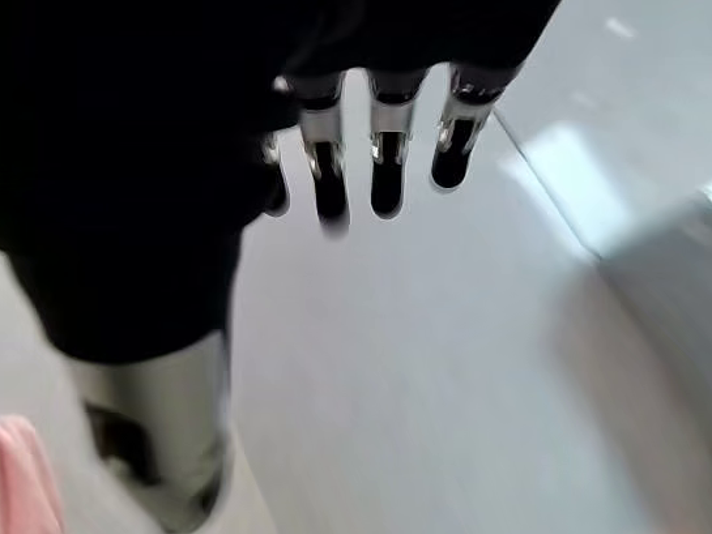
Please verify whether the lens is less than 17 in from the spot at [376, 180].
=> Yes
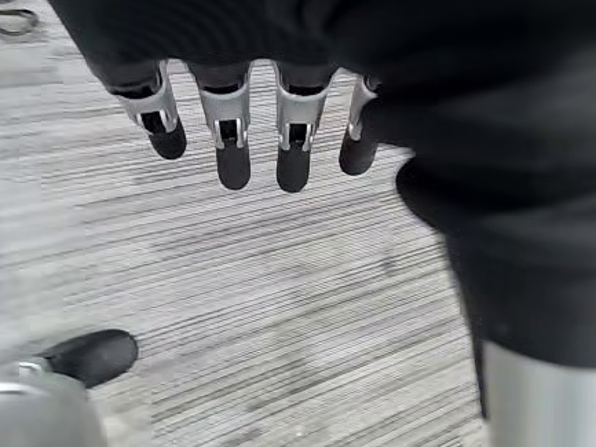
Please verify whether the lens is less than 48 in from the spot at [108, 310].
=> Yes
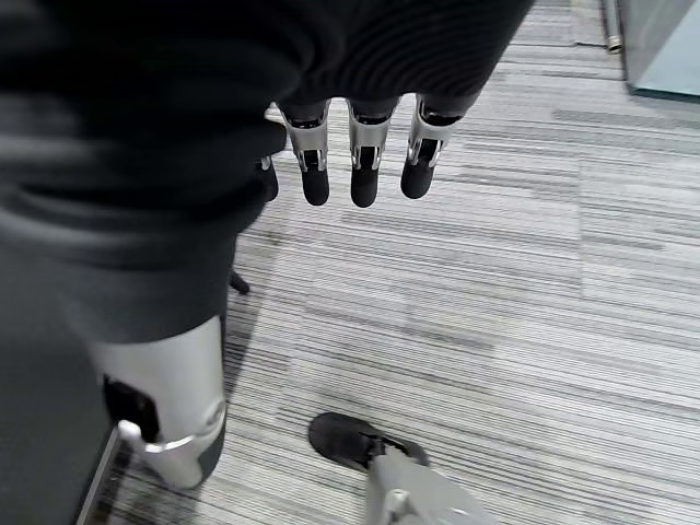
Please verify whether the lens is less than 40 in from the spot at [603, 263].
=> Yes
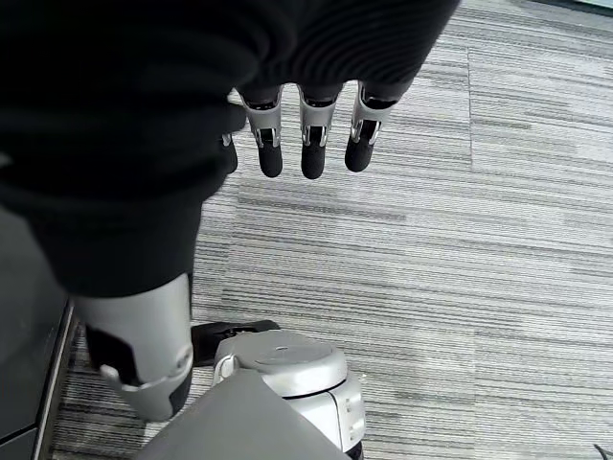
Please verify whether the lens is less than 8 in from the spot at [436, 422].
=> No
